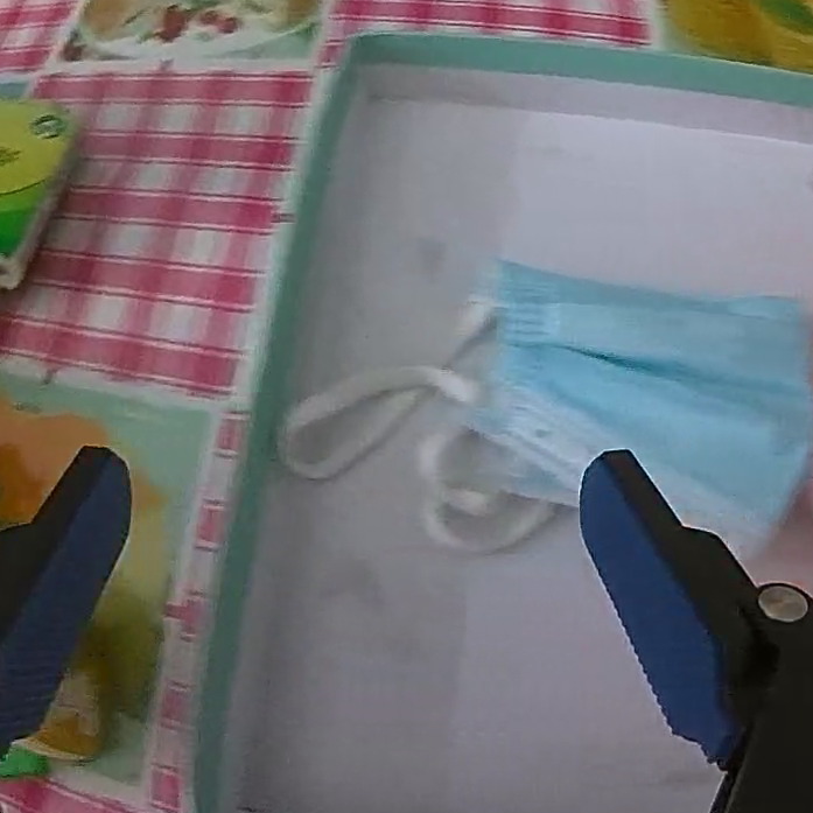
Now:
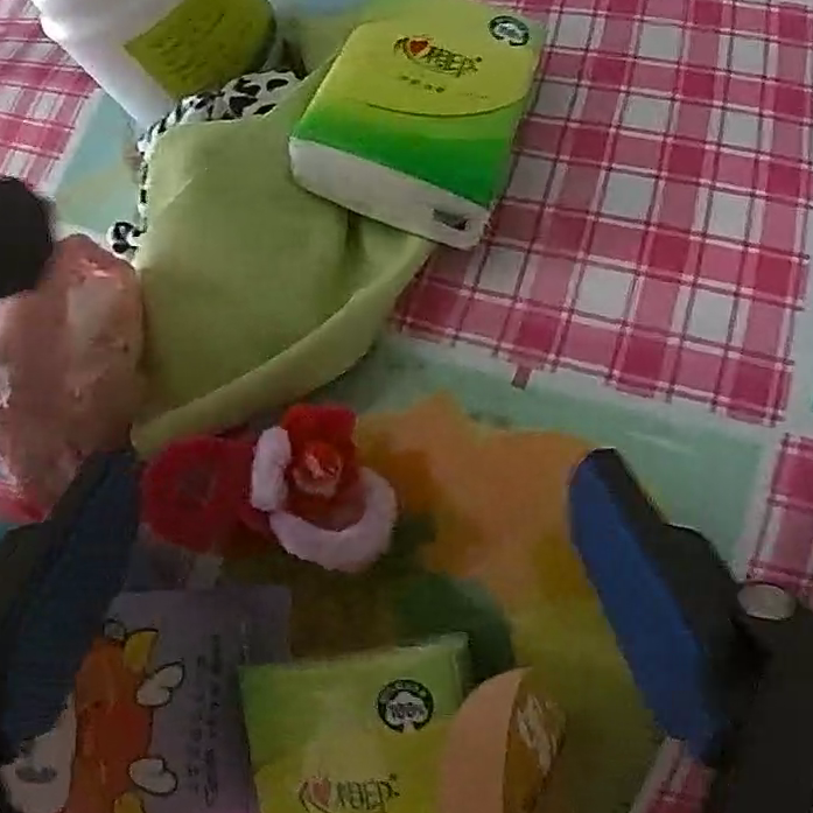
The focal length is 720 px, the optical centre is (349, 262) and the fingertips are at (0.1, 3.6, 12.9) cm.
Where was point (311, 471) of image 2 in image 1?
out of view
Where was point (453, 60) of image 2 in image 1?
[1, 154]
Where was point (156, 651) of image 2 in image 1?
out of view
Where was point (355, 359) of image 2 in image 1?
out of view
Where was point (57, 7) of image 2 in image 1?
out of view
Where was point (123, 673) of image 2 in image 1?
out of view
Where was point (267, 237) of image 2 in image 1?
out of view
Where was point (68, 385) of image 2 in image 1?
out of view
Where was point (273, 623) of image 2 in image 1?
out of view
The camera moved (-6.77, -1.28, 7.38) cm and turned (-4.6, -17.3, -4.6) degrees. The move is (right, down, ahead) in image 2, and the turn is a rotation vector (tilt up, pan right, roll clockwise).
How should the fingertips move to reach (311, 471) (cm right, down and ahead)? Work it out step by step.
Match in image 1: out of view, so can't triangulate
Depth by eye ≈ 12.4 cm
Right of the camera = (x - centre x) * depth / focal length = (311 - 349) * 12.4 / 720 = -0.7 cm
Down from the camera = (y - centre y) * depth / focal length = (471 - 262) * 12.4 / 720 = 3.6 cm
Offset = (right, down, depth) - fingertips = (-0.7, 3.6, 12.4) - (0.1, 3.6, 12.9) = (-0.8, 0.0, -0.5) cm
Would closing now pinch that exact spot? yes
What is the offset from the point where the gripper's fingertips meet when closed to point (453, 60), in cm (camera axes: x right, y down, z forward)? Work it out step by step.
Match in image 1: (1, 154)
Lens distortion: too large to triangulate
Depth by eye ≈ 16.6 cm
Right of the camera ≈ 2.5 cm
Down from the camera ≈ -4.9 cm
Offset = (right, down, depth) - fingertips = (2.5, -4.9, 16.6) - (0.1, 3.6, 12.9) = (2.4, -8.5, 3.7) cm
Would closing now pinch that exact spot? no
